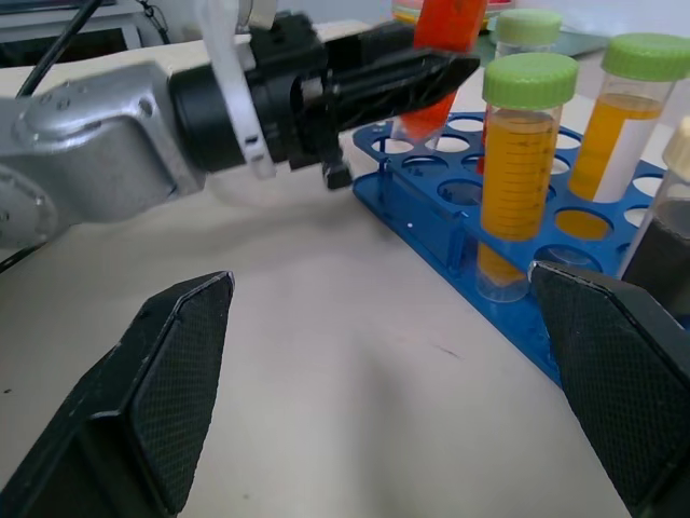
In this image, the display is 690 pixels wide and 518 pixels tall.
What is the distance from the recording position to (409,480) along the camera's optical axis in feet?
0.513

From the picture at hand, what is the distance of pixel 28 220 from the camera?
190 millimetres

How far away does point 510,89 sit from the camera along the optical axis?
16.4cm

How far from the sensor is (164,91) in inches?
7.37

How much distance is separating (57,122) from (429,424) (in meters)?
0.194

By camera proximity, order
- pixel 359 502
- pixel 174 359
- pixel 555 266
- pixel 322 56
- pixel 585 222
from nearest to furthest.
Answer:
pixel 174 359 → pixel 555 266 → pixel 359 502 → pixel 322 56 → pixel 585 222

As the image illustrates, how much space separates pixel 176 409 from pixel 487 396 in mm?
151

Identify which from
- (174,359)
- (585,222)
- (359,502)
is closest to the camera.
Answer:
(174,359)

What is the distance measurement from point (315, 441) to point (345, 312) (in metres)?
0.072

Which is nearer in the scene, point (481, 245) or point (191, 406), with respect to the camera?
point (191, 406)

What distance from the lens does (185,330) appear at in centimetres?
7.3

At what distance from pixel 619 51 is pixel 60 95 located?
9.74 inches

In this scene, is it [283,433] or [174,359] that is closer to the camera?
[174,359]

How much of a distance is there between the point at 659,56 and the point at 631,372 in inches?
7.31

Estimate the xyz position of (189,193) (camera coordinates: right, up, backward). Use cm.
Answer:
(-7.2, 3.2, -20.8)

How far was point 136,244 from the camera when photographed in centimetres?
27.6

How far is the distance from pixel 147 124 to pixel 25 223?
0.074 metres

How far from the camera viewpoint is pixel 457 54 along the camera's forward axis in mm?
200

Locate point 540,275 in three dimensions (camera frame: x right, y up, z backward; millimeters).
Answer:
(47, -4, -98)

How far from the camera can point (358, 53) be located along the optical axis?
0.666 feet

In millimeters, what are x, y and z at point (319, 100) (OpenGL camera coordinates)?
(-8, 69, -187)

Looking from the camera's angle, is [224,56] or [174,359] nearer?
[174,359]

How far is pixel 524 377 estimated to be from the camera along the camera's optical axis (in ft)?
0.626
